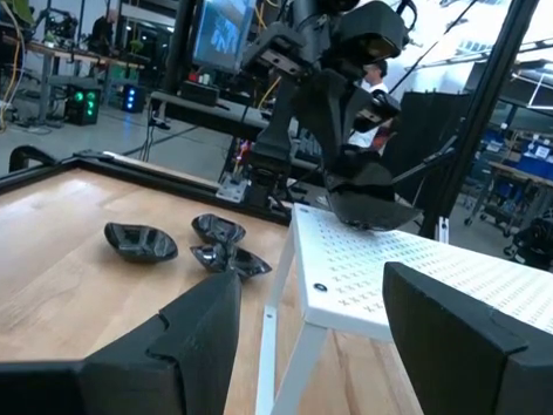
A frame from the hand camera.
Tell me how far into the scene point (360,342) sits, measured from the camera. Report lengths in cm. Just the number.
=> 44.7
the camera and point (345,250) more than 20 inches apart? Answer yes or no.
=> no
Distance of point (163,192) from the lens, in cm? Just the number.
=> 75.4
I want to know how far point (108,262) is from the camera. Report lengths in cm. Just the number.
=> 46.1
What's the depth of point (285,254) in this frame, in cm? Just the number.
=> 43.4
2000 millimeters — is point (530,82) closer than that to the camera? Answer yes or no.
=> no
